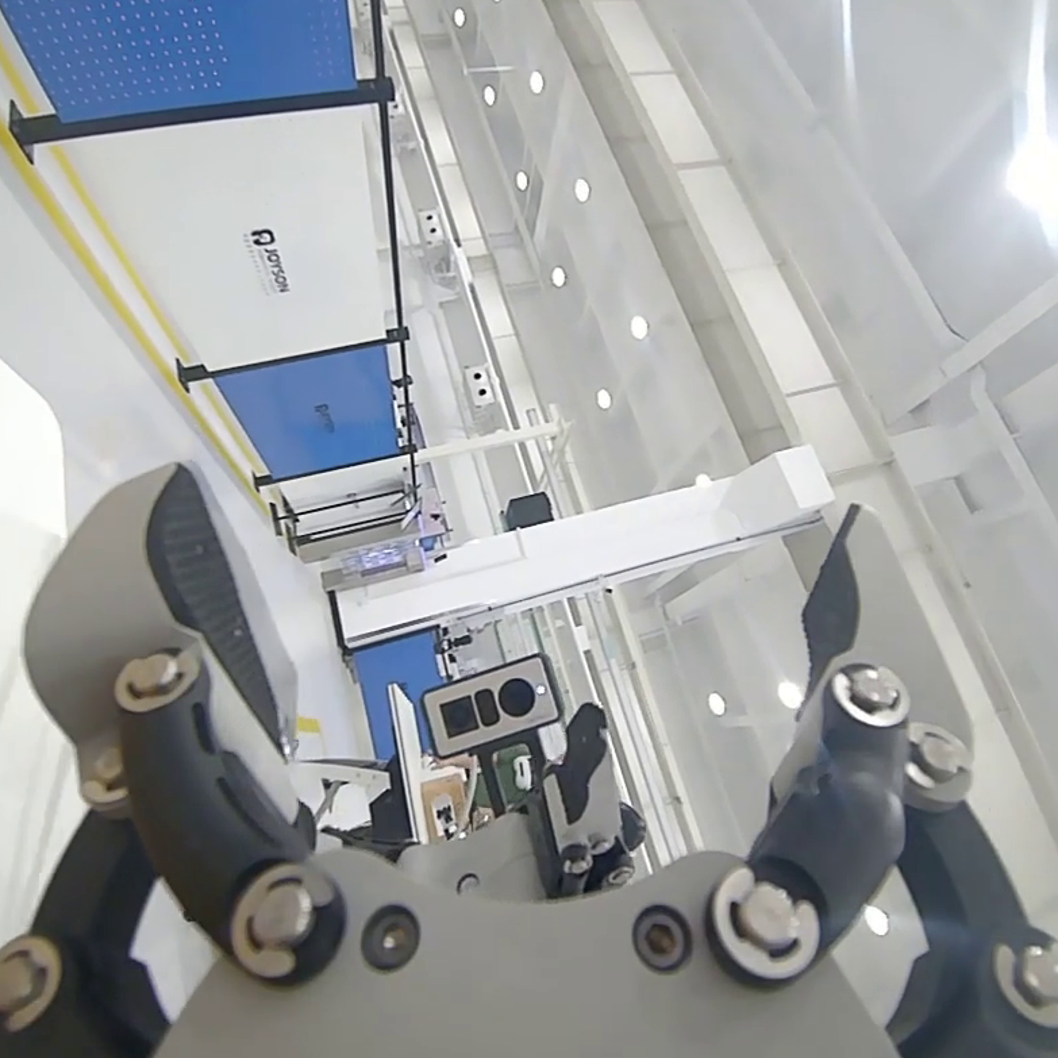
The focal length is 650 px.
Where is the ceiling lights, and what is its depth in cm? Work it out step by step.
Location: (1037, 168)
Opposite edges: (1031, 209), (1041, 134)
Apparent size = sqrt((1041 - 1031)**2 + (209 - 134)**2) = 76 px
Real size ~ 67.1 cm
Depth = focal length * real size / apparent size = 650 * 67.1 / 76 = 573.9 cm
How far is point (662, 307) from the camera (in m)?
8.59
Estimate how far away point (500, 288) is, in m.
9.94
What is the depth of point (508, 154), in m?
10.26
